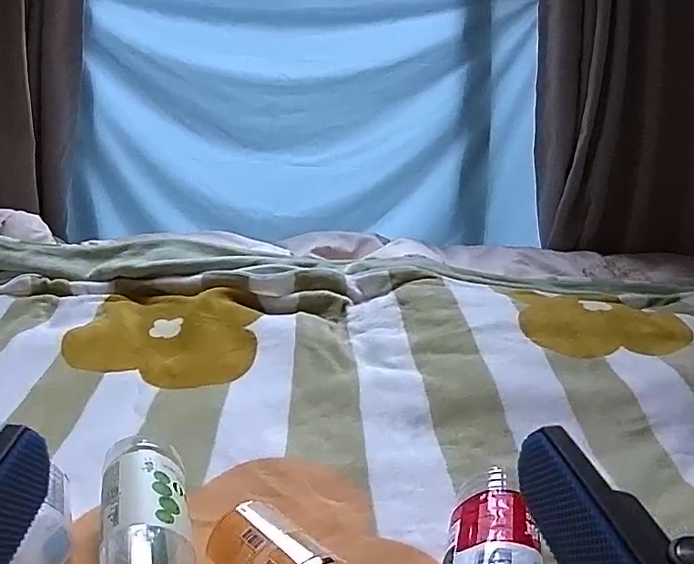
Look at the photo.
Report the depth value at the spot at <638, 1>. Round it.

101 cm

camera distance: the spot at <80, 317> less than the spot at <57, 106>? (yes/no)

yes

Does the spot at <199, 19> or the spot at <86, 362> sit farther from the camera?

the spot at <199, 19>

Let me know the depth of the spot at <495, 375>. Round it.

56 cm

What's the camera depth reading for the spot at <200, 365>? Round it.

57 cm

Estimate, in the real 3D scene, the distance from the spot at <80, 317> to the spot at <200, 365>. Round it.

19 cm

